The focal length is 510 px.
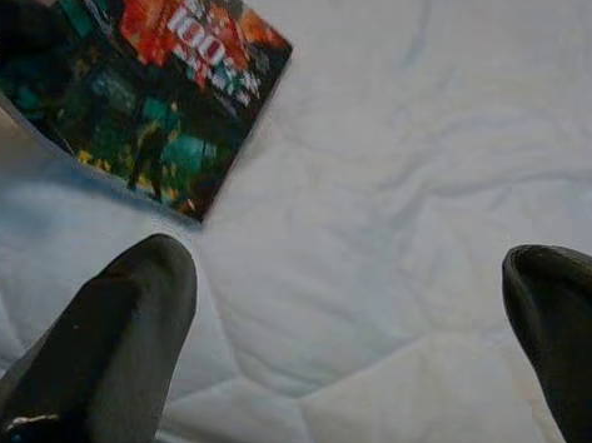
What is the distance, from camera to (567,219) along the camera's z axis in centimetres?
36.3

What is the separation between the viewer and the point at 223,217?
1.053 ft

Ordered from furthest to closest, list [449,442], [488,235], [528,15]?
[528,15], [488,235], [449,442]

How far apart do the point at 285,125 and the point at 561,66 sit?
0.321 m

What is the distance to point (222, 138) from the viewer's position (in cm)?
34.5

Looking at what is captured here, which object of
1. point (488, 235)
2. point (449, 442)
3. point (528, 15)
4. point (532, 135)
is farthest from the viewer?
point (528, 15)

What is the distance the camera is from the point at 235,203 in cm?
32.8

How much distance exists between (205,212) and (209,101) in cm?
8.0

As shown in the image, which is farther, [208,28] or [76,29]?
[208,28]

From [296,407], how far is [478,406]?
10.3 cm

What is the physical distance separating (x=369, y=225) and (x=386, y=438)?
0.128 metres

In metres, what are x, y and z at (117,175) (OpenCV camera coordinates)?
(-0.103, -0.026, 0.297)

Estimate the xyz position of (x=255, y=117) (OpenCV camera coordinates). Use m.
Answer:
(-0.029, -0.076, 0.370)

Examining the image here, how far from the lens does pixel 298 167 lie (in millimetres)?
356

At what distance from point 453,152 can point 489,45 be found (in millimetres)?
198

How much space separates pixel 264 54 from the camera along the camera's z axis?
396mm

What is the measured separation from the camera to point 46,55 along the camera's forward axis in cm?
27.8

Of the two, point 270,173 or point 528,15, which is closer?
point 270,173

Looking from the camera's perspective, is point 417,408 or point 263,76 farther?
point 263,76

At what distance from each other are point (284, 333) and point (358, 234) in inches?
3.16

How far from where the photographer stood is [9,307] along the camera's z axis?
0.979ft

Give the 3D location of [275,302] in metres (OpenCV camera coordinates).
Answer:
(-0.012, 0.047, 0.299)

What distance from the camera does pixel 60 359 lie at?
6.2 cm
